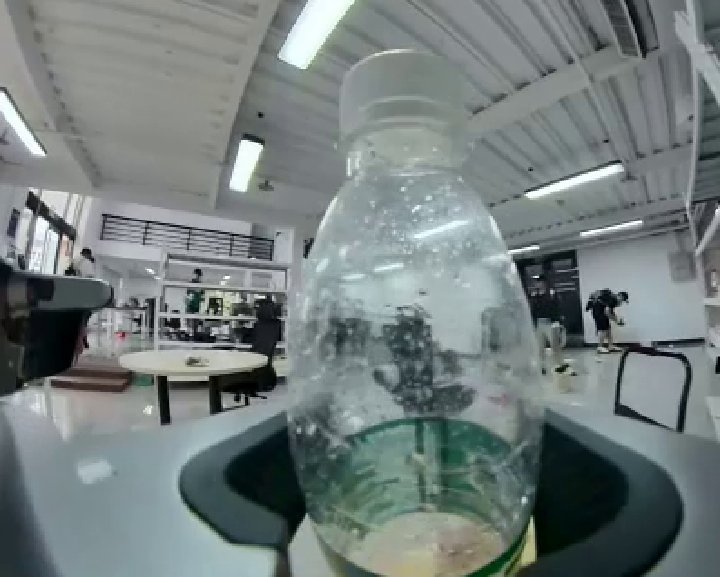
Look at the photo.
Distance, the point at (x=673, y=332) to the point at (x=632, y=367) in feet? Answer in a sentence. They're about 6.2 feet apart.
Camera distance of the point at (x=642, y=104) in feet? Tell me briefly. Depth: 4.3 feet.
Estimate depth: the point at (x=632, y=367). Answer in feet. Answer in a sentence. It's 8.7 feet away.
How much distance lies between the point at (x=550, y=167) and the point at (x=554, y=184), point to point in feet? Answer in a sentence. The distance is about 1.5 feet.
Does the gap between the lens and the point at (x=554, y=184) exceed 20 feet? no
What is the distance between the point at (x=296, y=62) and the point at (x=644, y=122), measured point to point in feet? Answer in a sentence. I get 10.6 feet.
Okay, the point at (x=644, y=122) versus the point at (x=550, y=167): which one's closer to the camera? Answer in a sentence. Pretty sure it's the point at (x=644, y=122).
